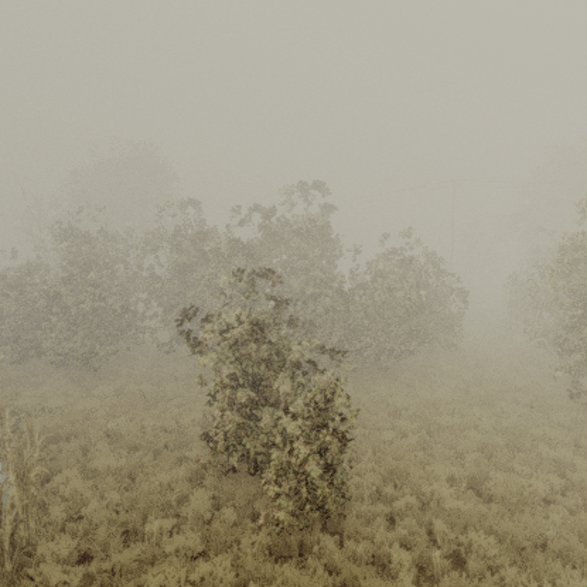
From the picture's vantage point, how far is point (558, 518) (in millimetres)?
7579

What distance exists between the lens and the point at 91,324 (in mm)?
18117

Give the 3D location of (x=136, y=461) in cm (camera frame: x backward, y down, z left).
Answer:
(-1118, 401, 366)

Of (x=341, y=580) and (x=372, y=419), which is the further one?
(x=372, y=419)

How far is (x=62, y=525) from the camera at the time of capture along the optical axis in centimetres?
873

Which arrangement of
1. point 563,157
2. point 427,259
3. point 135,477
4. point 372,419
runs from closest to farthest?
point 135,477, point 372,419, point 427,259, point 563,157

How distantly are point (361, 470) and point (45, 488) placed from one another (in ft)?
21.4

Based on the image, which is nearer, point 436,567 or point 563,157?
point 436,567

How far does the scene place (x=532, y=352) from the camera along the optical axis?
2052 cm

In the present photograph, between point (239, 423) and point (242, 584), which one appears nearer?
point (242, 584)

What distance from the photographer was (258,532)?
26.5ft

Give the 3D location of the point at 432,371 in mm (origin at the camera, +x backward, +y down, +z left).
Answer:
(-17511, 3115, -5564)

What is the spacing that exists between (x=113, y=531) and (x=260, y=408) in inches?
122

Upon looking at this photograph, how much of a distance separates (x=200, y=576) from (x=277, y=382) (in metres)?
3.16

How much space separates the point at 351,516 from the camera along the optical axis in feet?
25.6

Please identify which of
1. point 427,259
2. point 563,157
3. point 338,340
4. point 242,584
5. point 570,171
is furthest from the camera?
point 563,157

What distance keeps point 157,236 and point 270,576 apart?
53.8ft

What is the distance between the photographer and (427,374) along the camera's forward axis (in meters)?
16.6

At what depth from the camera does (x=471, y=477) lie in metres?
9.48

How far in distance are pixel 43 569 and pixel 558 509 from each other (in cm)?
856

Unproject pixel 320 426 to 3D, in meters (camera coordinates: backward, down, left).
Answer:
(-6.74, 1.99, -0.43)

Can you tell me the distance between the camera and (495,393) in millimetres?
13645

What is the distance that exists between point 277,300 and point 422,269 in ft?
36.9
